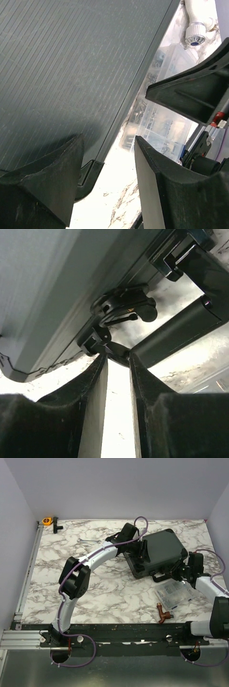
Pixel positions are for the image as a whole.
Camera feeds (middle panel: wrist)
The side-to-side move that centers the gripper on the handle seen at 198,301 is 6 centimeters right.
The range from the camera to the handle seen at 198,301 is 15 centimeters.
The latch seen at 121,306 lies roughly 4 centimeters from the fingertips.
